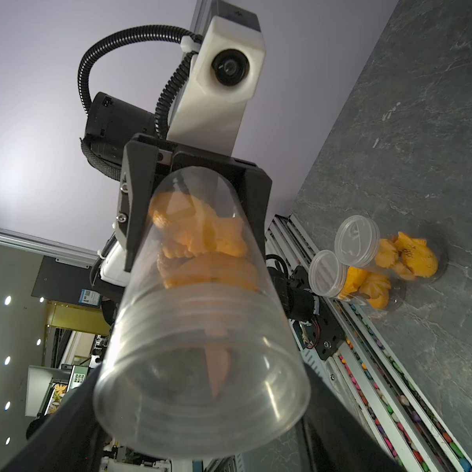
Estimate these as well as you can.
(1) Check: the lid at 358,235 lies to the left of the end effector? Yes or no?
Solution: No.
(2) After a 10 centimetres push forward along its pointing axis, is the end effector still shy of the lid at 358,235? Yes or no?
Solution: Yes.
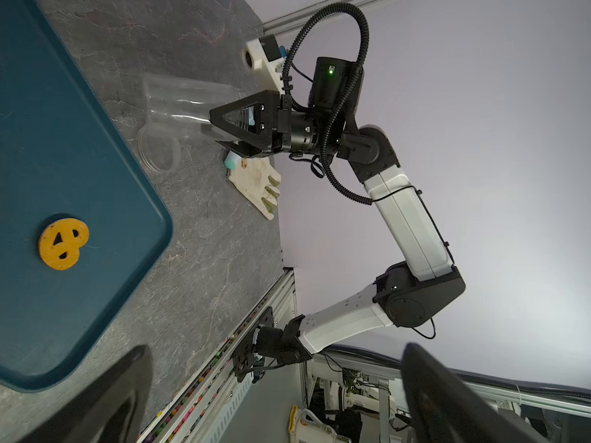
(3) Check: the tray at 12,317 lies to the left of the end effector? Yes or no?
Solution: Yes.
(4) After a 5 centimetres push forward along its pointing axis, is the end effector still shy of the tray? Yes or no?
Solution: Yes.
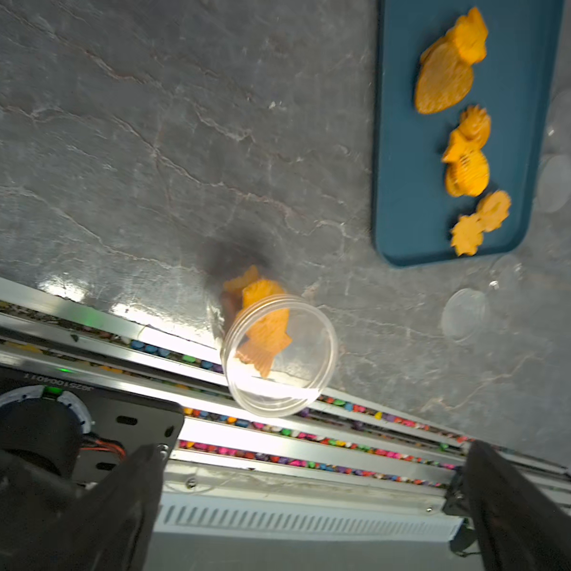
(5) Check: the teal tray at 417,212 lies to the left of the end effector? Yes or no?
Solution: No.
(6) After a 11 centimetres push forward along its pointing axis, is the end effector still shy of the teal tray? Yes or no?
Solution: Yes.
